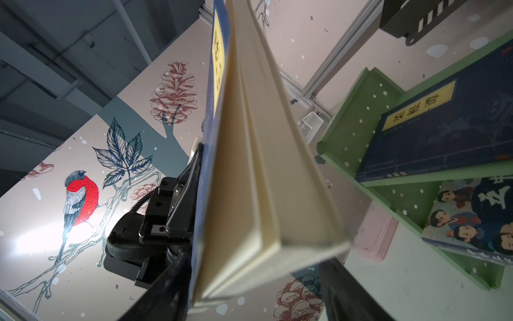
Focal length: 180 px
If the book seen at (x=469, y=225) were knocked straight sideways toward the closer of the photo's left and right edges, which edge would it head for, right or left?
Right.

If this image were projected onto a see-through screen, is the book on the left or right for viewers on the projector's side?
Right.

